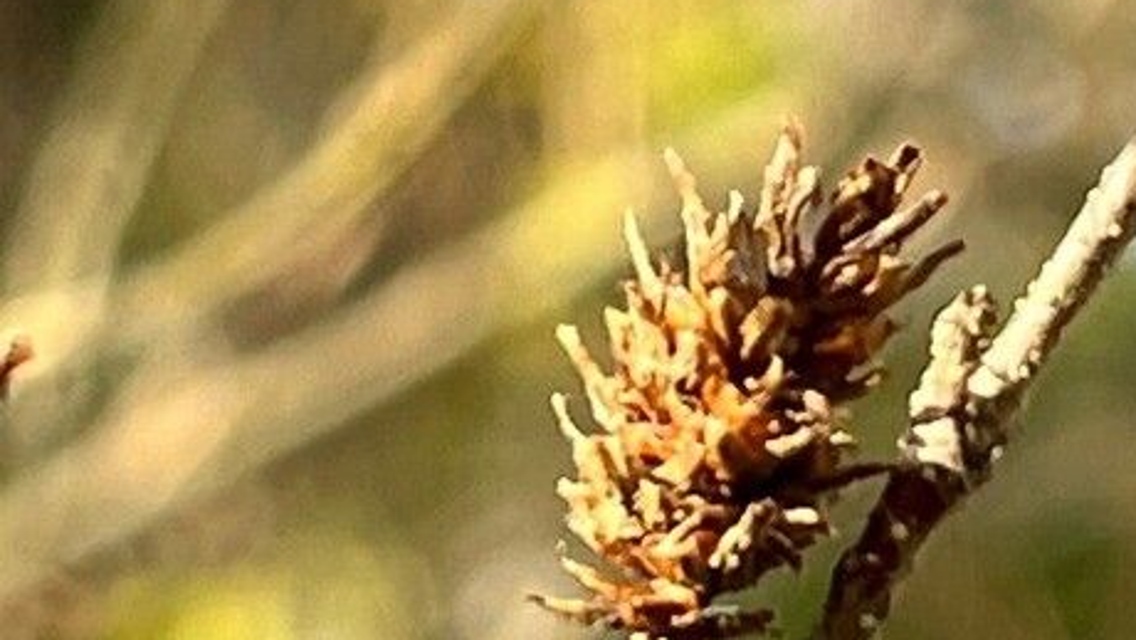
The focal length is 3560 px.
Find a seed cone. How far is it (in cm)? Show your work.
Pixel: (734, 394)
Edges: (616, 626), (902, 147)
Size in pixels = sqrt((902 - 616)**2 + (626 - 147)**2) = 558 px
Physical size ~ 1.9 cm
Depth = focal length * physical size / size in pixels = 3560 * 1.9 / 558 = 12.1 cm
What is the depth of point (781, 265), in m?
0.123
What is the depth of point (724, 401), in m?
0.122
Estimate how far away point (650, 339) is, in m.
0.125
